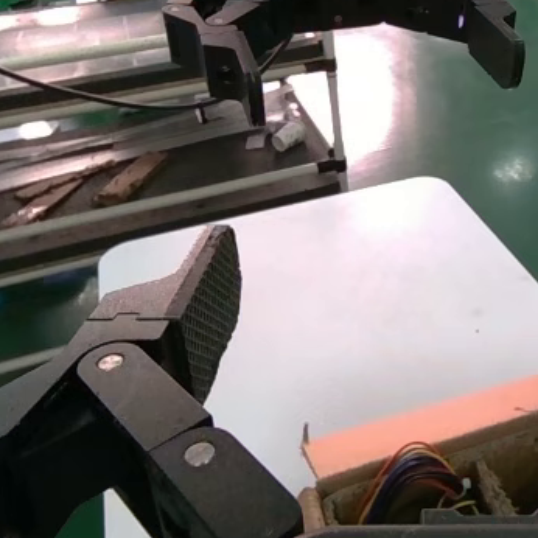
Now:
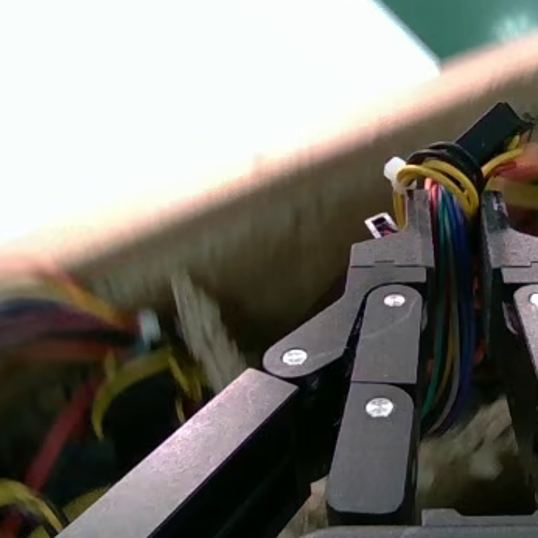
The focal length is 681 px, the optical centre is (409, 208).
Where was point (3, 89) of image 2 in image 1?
[283, 325]
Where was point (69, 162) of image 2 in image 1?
[326, 383]
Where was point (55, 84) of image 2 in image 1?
[317, 326]
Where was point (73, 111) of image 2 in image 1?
[329, 346]
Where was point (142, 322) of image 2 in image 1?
[464, 479]
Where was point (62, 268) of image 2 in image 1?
[434, 447]
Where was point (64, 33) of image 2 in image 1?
[324, 289]
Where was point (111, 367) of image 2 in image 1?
[447, 502]
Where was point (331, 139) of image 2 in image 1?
out of view
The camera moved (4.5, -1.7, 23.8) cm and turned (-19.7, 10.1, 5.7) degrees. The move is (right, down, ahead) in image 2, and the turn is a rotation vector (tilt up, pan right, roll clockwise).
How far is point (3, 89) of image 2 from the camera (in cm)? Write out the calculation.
Match in image 1: (283, 325)
Lens distortion: small
Corrected for the turn = (283, 325) rotated by (19.7, -10.1, -5.7) degrees = (154, 107)
Disparity in x = 154 − 3 = 151 px
Pixels from centre = 154 − 409 = -255 px
Depth = (focal length × move right − pixels from centre × move ahead) / disparity = (681 × 4.5 − (-255) × 23.8) / 151 = (3064.5 − (-6069)) / 151 = 9133.5 / 151 = 60.5 cm
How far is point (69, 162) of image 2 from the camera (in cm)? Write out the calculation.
Match in image 1: (326, 383)
Lens distortion: small
Corrected for the turn = (326, 383) rotated by (19.7, -10.1, -5.7) degrees = (210, 160)
Disparity in x = 210 − 69 = 141 px
Pixels from centre = 210 − 409 = -199 px
Depth = (focal length × move right − pixels from centre × move ahead) / disparity = (681 × 4.5 − (-199) × 23.8) / 141 = (3064.5 − (-4736.2)) / 141 = 7800.7 / 141 = 55.3 cm
